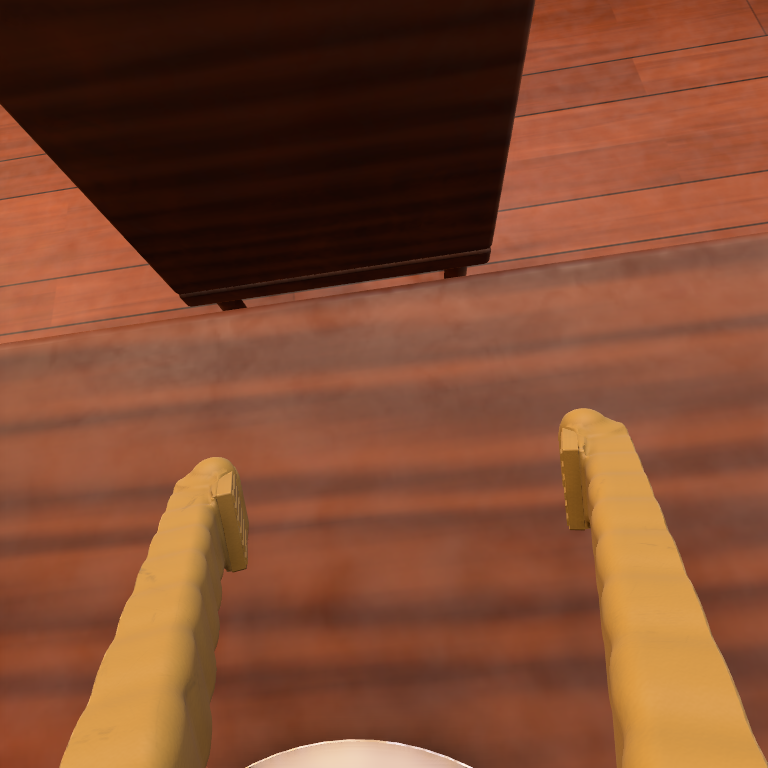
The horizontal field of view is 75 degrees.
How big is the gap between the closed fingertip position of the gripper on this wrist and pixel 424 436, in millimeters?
69

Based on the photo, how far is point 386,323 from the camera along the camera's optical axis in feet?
1.06

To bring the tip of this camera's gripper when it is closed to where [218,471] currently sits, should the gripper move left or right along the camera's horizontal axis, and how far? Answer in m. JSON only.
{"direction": "left", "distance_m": 0.077}

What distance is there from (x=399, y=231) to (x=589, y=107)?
1084mm

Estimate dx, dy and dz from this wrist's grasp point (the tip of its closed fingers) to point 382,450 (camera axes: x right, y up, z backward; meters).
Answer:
(-0.008, 0.003, -0.066)

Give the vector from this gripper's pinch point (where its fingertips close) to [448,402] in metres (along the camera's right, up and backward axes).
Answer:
(0.032, 0.030, -0.072)

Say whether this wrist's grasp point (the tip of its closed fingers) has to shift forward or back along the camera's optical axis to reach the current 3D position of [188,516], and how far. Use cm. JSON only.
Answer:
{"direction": "back", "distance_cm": 5.2}

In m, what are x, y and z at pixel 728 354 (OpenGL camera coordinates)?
(0.203, 0.017, -0.297)

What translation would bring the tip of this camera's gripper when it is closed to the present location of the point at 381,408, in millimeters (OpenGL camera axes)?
(-9, 27, -75)

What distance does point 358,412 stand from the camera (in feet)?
1.00

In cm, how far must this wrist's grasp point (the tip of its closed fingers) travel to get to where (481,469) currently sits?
7.5

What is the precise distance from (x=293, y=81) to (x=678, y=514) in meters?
0.43

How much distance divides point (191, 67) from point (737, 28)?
5.610 ft

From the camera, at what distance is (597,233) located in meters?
1.23

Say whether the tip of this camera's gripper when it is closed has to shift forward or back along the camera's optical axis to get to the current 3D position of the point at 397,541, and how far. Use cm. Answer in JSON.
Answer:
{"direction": "forward", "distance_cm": 4.7}

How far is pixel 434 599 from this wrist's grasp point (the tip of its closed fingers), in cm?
8.3

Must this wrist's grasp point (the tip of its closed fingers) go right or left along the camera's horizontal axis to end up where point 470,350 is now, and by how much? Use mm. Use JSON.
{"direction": "right", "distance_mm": 47}

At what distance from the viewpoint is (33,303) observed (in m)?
1.32

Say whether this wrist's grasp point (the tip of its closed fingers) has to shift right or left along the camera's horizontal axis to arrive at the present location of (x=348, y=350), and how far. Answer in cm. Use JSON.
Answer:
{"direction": "left", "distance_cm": 3.0}

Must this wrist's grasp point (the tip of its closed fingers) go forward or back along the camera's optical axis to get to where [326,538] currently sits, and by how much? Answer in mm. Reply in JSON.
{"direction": "forward", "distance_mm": 52}
